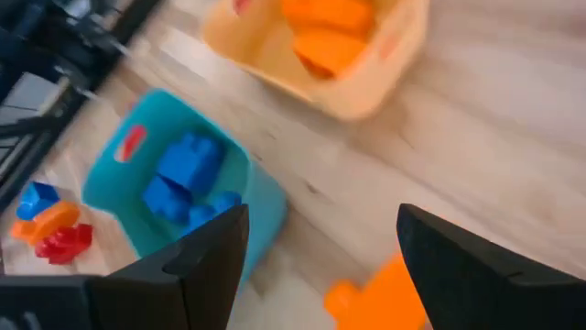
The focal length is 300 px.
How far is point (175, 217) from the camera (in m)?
0.303
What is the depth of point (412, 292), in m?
0.175
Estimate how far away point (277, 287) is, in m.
0.252
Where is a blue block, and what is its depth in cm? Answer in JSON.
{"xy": [39, 198], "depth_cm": 45.7}
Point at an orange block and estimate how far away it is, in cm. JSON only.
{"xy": [326, 49], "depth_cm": 27.1}
